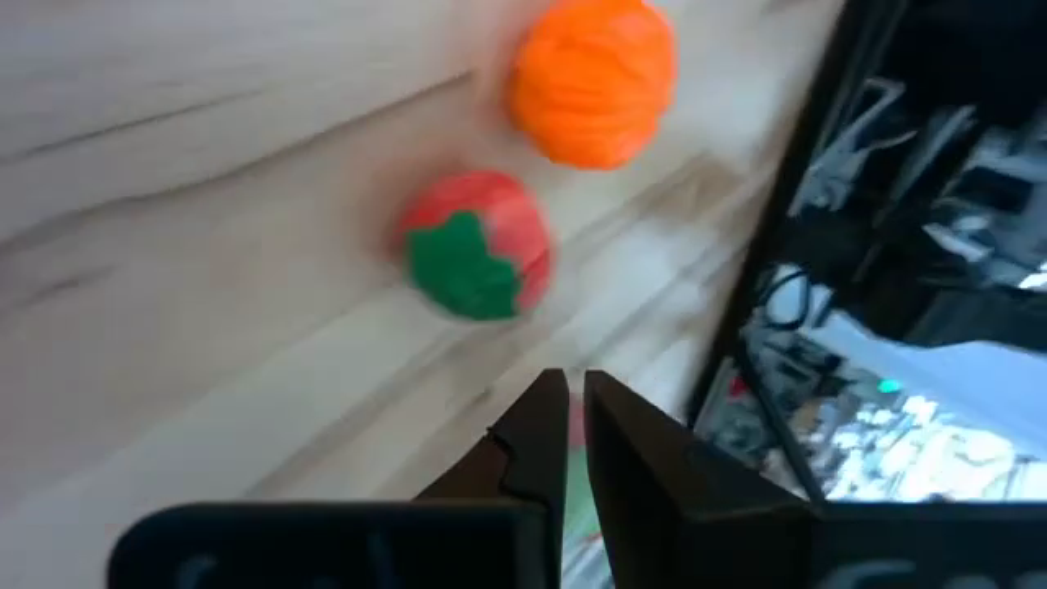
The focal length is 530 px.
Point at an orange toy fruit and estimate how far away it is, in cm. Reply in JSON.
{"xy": [594, 66], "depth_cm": 13.8}
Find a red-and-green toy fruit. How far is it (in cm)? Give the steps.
Pixel: (470, 229)
Edges: (455, 175), (496, 318)
Size in the image = √((496 - 455)² + (318 - 175)²) = 149 px
Physical size ≈ 3.9 cm
Depth = focal length × physical size / size in the image = 530 × 3.9 / 149 = 13.9 cm
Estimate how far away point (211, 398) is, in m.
0.14
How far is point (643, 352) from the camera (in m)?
0.41
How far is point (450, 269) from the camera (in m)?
0.13
